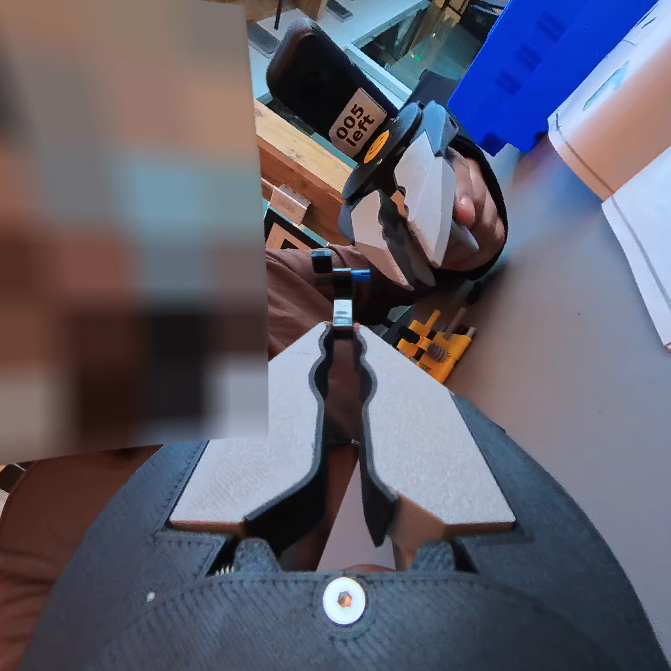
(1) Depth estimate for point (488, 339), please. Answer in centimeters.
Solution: It's 22.8 cm away.
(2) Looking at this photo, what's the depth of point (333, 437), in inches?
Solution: 14.9 in from the camera.
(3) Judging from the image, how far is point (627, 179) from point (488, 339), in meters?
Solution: Estimated: 0.108 m.
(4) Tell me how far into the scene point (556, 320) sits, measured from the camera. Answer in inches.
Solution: Estimated at 7.0 in.
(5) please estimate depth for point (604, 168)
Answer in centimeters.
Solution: I'd say 19.3 cm.
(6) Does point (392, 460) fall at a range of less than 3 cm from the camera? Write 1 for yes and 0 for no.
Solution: 0
